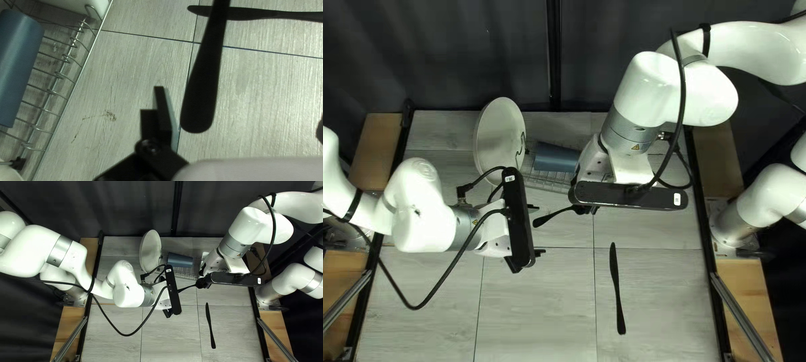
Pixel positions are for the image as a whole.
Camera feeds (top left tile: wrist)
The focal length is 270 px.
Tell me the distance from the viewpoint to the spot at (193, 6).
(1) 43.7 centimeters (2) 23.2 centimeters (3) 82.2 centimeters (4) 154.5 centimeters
1
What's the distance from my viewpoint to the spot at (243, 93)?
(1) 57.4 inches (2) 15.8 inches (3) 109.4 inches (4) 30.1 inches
2
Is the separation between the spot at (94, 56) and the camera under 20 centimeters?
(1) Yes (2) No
2
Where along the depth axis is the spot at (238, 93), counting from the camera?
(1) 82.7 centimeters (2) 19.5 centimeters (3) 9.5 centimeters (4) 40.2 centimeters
4
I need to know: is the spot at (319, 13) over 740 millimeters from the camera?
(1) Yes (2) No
2
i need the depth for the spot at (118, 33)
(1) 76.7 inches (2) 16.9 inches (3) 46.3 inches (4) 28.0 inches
2
